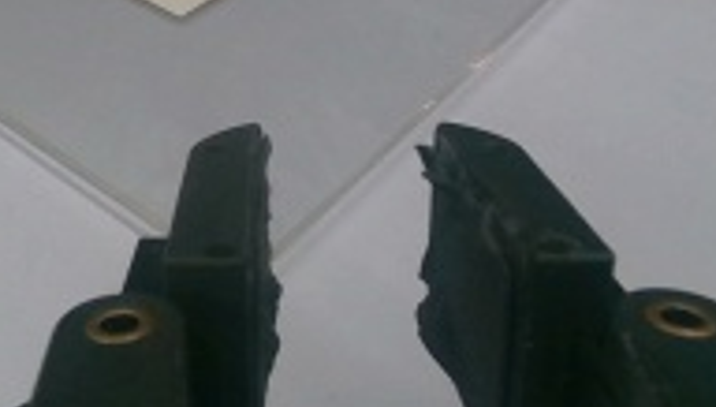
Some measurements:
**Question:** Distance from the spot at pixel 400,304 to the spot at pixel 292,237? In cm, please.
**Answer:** About 3.2 cm apart.

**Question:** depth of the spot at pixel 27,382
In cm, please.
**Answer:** Close to 17.2 cm.

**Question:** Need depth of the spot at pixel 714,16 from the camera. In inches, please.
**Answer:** It's roughly 11.2 in from the lens.

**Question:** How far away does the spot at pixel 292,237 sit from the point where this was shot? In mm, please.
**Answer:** Estimated at 205 mm.

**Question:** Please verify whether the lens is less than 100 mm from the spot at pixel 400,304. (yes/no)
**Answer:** no

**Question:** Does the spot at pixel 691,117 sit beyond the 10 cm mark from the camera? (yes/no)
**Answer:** yes

